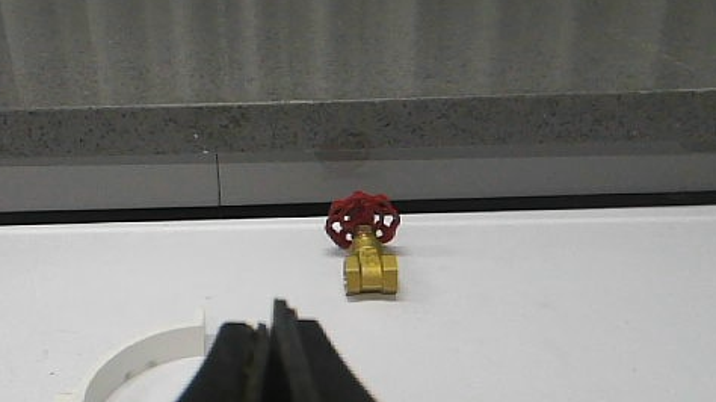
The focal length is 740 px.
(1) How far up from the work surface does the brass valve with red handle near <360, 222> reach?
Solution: approx. 0.041m
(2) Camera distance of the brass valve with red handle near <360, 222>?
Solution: approx. 0.517m
